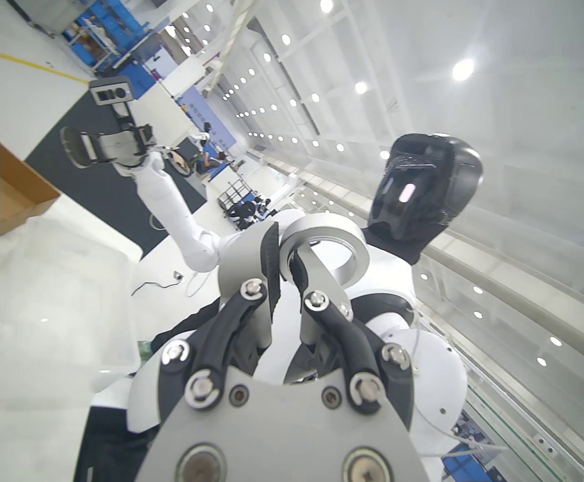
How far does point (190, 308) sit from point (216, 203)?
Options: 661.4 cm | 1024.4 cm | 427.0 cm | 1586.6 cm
427.0 cm
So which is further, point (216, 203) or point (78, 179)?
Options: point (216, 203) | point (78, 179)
point (216, 203)
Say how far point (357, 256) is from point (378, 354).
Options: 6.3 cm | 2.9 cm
6.3 cm
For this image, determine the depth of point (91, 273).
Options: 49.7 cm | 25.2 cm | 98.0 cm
49.7 cm
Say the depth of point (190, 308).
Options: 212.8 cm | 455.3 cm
212.8 cm
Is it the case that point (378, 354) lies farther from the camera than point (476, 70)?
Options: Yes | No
No
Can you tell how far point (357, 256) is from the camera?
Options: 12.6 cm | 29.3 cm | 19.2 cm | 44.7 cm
12.6 cm
